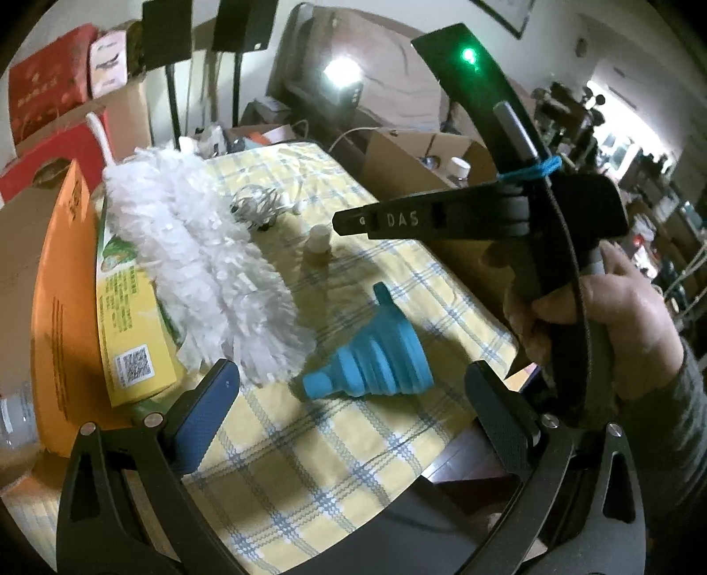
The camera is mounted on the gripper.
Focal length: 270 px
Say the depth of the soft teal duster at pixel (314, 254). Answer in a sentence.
This image doesn't seem to have a soft teal duster in it.
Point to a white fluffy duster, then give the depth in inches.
(208, 257), 5.7 in
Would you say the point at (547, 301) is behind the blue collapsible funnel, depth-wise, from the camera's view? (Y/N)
N
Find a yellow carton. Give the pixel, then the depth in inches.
(128, 323), 4.2 in
